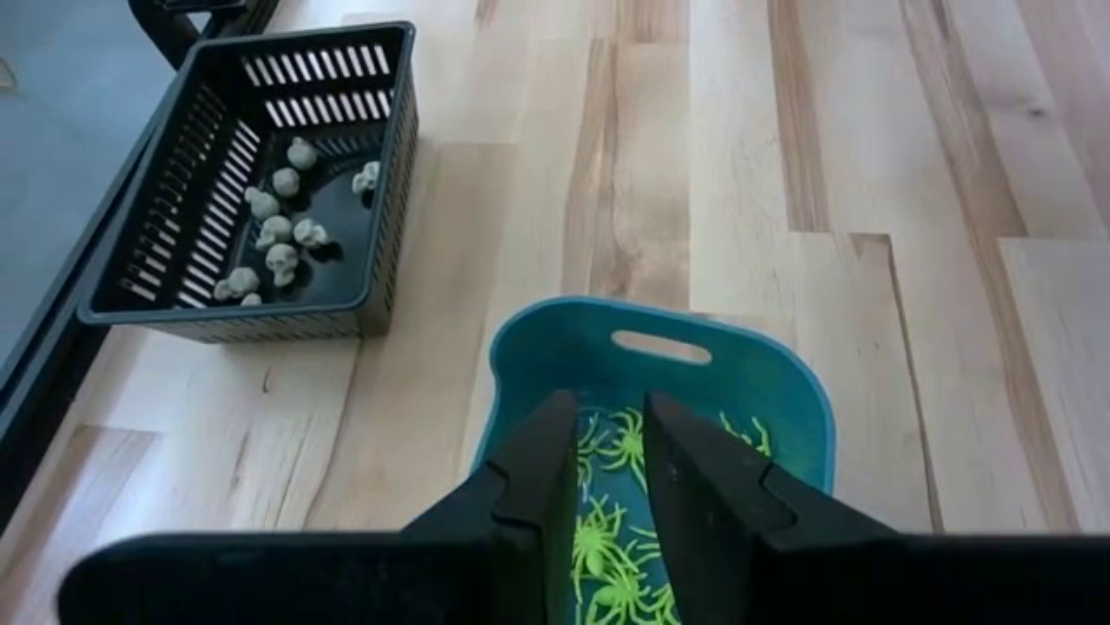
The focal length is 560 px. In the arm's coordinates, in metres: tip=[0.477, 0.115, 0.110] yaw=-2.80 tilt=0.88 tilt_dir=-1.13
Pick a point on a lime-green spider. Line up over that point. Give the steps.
Lime-green spider: at (626, 450)
Spot straight below the gripper: (624, 518)
Gap right in the image ≈ 0.002 m
Gap up in the image ≈ 0.025 m
Image right, in the arm's axes = (cos(yaw), sin(yaw)) = (cos(-2.80), sin(-2.80)) = (-0.942, -0.335)
Image up, in the arm's axes = (-sin(yaw), cos(yaw)) = (0.335, -0.942)
Move = gap right × image right + gap up × image up = 0.002 × (-0.942, -0.335) + 0.025 × (0.335, -0.942) = (0.006, -0.024) m
New position = tip + move = (0.477, 0.115) + (0.006, -0.024) = (0.483, 0.091) m
Distance to move = √(0.006² + (-0.024)²) = 0.025 m
Already lined up (within 0.02 m)? 0.025 ≥ 0.02, so no
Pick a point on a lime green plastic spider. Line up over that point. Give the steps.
Lime green plastic spider: at (765, 434)
Spot straight below the gripper: (624, 518)
Gap right in the image ≈ 0.049 m
Gap up in the image ≈ 0.023 m
Image right, in the arm's axes = (cos(yaw), sin(yaw)) = (cos(-2.80), sin(-2.80)) = (-0.942, -0.335)
Image up, in the arm's axes = (-sin(yaw), cos(yaw)) = (0.335, -0.942)
Move = gap right × image right + gap up × image up = 0.049 × (-0.942, -0.335) + 0.023 × (0.335, -0.942) = (-0.038, -0.038) m
New position = tip + move = (0.477, 0.115) + (-0.038, -0.038) = (0.439, 0.077) m
Distance to move = √((-0.038)² + (-0.038)²) = 0.054 m
Already lined up (within 0.02 m)? 0.054 ≥ 0.02, so no
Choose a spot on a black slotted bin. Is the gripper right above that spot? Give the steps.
Black slotted bin: at (314, 85)
Spot straight below the gripper: (624, 518)
Gap right in the image ≈ -0.146 m
Gap up in the image ≈ 0.209 m
Image right, in the arm's axes = (cos(yaw), sin(yaw)) = (cos(-2.80), sin(-2.80)) = (-0.942, -0.335)
Image up, in the arm's axes = (-sin(yaw), cos(yaw)) = (0.335, -0.942)
Move = gap right × image right + gap up × image up = -0.146 × (-0.942, -0.335) + 0.209 × (0.335, -0.942) = (0.208, -0.148) m
New position = tip + move = (0.477, 0.115) + (0.208, -0.148) = (0.685, -0.033) m
Distance to move = √(0.208² + (-0.148)²) = 0.255 m
Lined up (within 0.02 m)? 0.255 ≥ 0.02, so no
